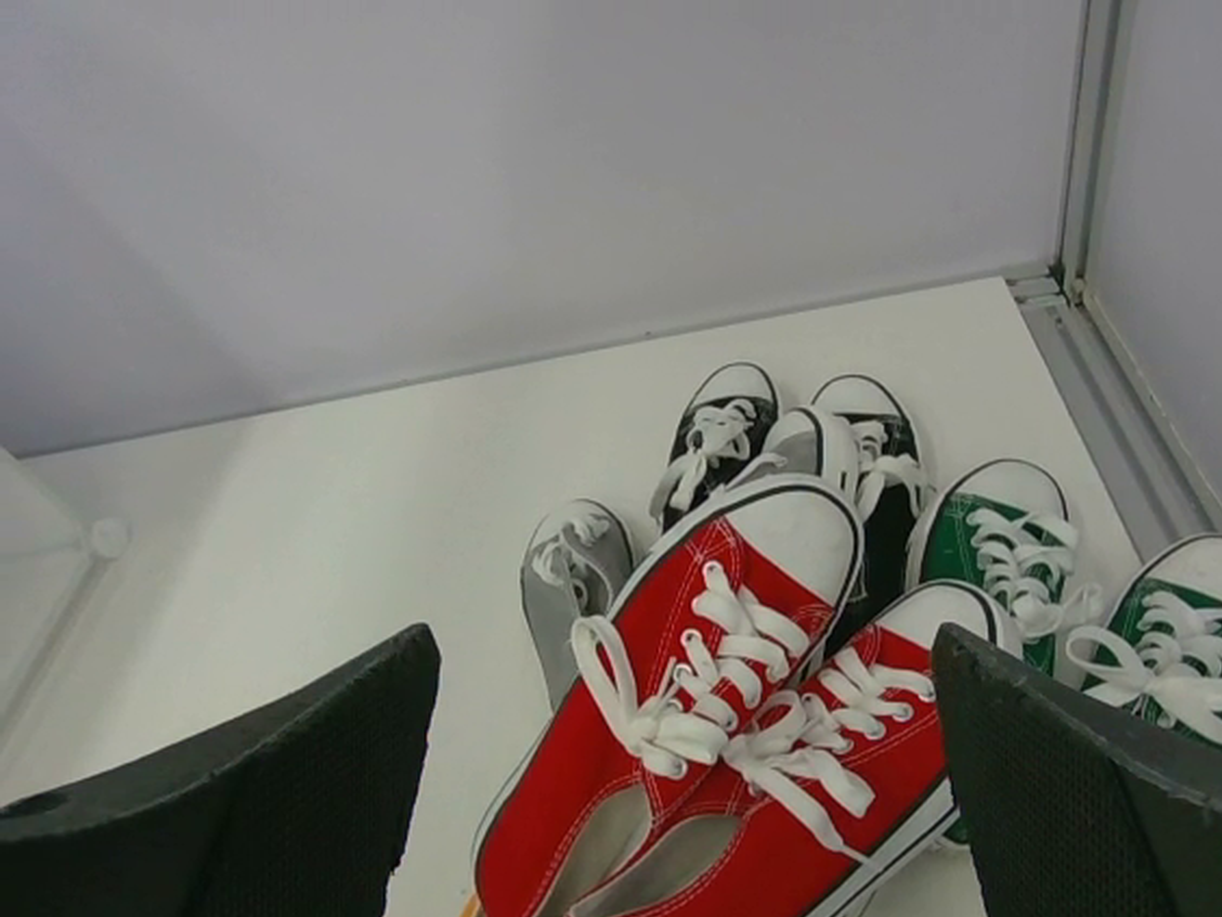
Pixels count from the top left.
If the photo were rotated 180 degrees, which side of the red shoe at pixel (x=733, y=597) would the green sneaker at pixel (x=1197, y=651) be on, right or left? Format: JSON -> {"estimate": "left"}
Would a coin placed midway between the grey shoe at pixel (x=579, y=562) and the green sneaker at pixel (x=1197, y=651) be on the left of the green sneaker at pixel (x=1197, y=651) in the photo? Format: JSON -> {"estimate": "yes"}
